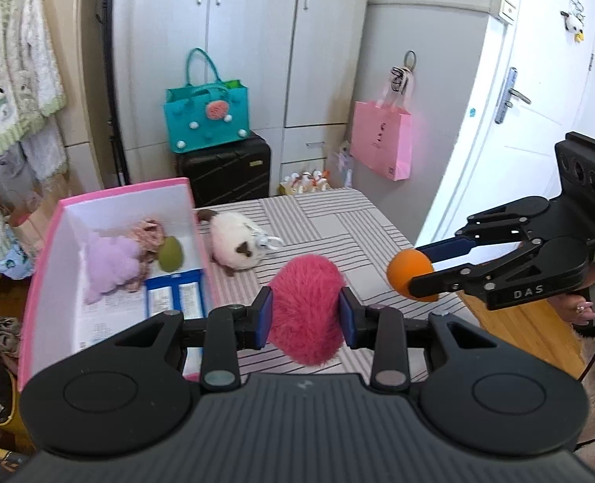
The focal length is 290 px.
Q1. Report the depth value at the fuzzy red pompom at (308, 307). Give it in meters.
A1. The fuzzy red pompom at (308, 307) sits about 0.141 m away.

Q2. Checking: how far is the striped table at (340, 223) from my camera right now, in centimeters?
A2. The striped table at (340, 223) sits about 50.5 cm away.

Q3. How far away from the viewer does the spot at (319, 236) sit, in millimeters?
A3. About 474 mm.

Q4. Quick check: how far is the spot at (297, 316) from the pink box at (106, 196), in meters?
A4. Close to 0.335 m.

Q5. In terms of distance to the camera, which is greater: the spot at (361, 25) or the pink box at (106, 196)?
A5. That's the spot at (361, 25).

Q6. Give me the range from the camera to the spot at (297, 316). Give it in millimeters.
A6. It's 140 mm away.

